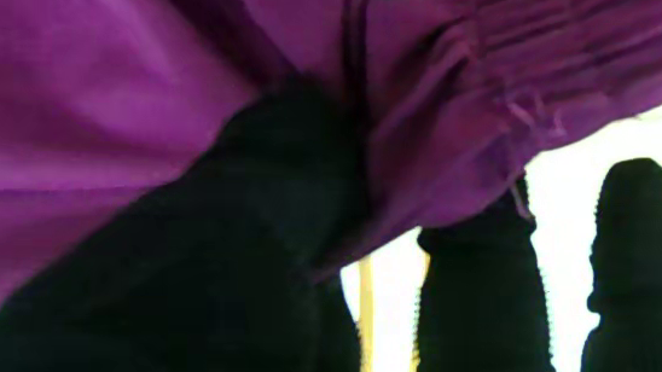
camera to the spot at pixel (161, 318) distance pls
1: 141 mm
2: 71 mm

2

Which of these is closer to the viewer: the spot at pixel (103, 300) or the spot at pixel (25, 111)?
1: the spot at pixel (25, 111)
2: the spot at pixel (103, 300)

2

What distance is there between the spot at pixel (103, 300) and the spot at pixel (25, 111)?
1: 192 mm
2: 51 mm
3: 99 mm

3

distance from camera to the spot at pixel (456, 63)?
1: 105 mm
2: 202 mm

1

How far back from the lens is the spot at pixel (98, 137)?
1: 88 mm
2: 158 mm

2

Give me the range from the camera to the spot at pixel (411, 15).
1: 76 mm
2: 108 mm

2

